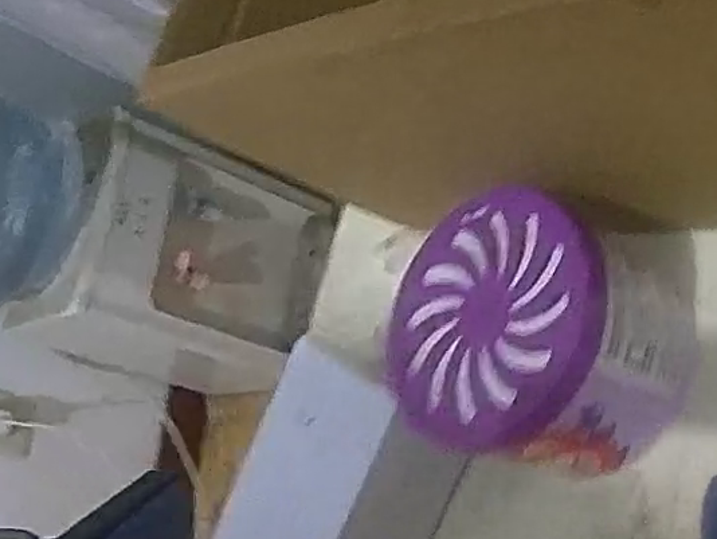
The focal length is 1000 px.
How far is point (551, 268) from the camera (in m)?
0.228
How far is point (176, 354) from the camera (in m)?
1.269
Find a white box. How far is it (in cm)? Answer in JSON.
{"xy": [340, 496], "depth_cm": 27.8}
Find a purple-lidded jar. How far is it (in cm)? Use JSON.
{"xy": [541, 339], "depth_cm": 22.2}
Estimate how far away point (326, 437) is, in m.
0.290
